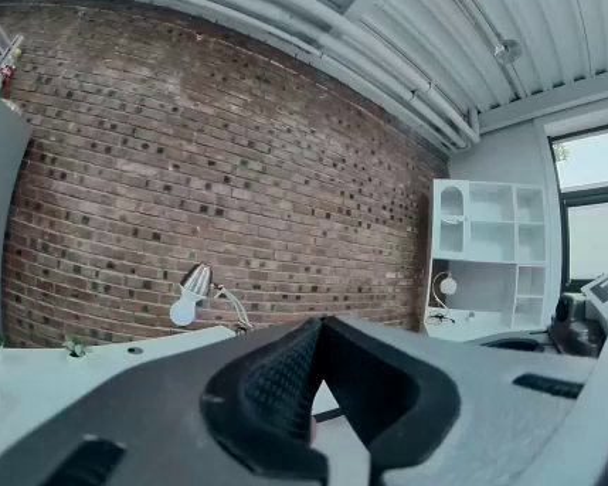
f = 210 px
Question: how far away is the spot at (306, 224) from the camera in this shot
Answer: Approx. 1.3 metres

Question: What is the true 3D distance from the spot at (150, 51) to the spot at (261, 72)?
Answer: Approx. 0.7 metres

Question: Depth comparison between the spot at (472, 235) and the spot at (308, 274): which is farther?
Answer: The spot at (472, 235)

